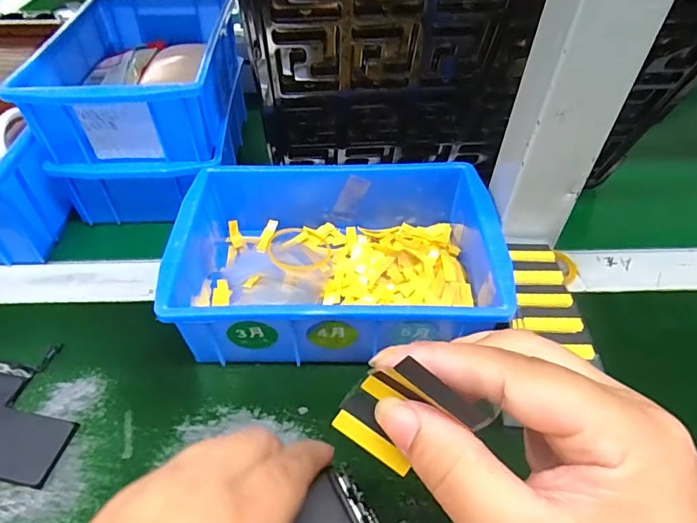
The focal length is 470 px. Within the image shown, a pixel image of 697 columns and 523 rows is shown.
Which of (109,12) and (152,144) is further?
(109,12)

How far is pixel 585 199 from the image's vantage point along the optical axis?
1.430 feet

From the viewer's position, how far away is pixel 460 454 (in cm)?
13.1

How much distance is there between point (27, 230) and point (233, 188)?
0.153 m

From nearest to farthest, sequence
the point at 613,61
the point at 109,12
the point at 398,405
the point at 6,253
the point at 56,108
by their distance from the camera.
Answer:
the point at 398,405 < the point at 613,61 < the point at 56,108 < the point at 6,253 < the point at 109,12

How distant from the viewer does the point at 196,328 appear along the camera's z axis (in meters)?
0.263

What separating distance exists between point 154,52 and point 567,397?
0.425 metres

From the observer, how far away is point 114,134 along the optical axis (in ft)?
1.068

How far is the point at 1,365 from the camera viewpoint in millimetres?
286

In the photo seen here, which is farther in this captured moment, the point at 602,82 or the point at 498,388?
the point at 602,82

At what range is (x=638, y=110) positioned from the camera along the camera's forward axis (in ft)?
1.155

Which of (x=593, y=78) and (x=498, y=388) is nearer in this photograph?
(x=498, y=388)

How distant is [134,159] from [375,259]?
19.3cm

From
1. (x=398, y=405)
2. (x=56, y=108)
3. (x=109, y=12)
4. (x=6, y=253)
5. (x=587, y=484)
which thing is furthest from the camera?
(x=109, y=12)

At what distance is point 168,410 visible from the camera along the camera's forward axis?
27.4cm

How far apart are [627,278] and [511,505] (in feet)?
0.939

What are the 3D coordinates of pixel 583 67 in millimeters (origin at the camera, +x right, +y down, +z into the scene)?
(111, -92, 224)

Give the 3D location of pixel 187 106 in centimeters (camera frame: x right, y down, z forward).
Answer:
(-10.9, -10.4, 31.1)

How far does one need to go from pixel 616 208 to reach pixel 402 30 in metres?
1.802

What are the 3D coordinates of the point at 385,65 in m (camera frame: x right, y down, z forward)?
(0.023, -0.124, 0.296)

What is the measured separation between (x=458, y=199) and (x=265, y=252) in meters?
0.148

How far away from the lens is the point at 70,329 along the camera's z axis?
31.3 centimetres

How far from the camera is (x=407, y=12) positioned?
10.45 inches
